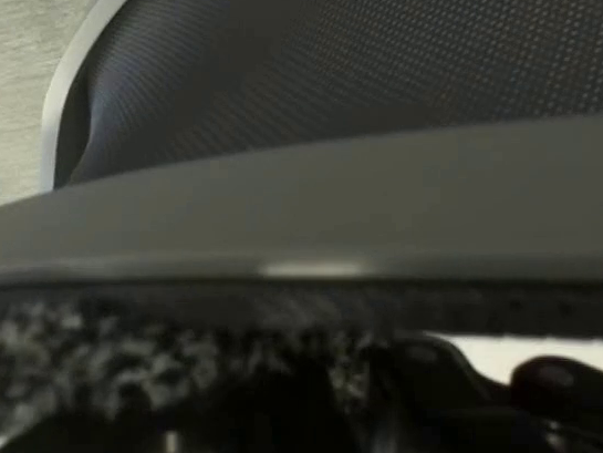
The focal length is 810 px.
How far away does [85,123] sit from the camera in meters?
0.466

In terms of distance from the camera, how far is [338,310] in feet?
0.305

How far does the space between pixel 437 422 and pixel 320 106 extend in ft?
0.533

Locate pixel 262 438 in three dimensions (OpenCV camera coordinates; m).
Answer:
(-0.005, 0.027, 0.105)

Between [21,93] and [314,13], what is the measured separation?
169.4 cm

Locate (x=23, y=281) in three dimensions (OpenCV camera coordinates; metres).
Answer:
(-0.038, 0.008, 0.106)

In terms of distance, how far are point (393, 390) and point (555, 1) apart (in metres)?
0.146

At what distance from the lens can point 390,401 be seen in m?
0.131

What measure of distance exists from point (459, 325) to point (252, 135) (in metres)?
0.190

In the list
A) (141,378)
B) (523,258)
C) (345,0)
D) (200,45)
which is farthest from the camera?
(200,45)

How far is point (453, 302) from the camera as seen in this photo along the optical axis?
88mm

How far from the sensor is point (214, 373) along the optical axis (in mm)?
116

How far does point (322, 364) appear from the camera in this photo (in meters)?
0.127

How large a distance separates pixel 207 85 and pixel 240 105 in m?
0.027

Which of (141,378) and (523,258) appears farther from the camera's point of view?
(141,378)

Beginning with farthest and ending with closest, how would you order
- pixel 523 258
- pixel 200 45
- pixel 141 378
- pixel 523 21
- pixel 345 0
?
pixel 200 45 → pixel 345 0 → pixel 523 21 → pixel 141 378 → pixel 523 258

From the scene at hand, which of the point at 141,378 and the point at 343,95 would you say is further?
the point at 343,95

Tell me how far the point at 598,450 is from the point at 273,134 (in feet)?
0.536

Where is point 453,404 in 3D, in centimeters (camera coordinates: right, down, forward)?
(2.0, 2.4, 11.6)

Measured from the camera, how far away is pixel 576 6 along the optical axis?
0.230m

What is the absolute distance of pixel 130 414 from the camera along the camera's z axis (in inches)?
4.29

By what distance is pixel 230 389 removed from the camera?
118 millimetres

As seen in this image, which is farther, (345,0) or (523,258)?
(345,0)
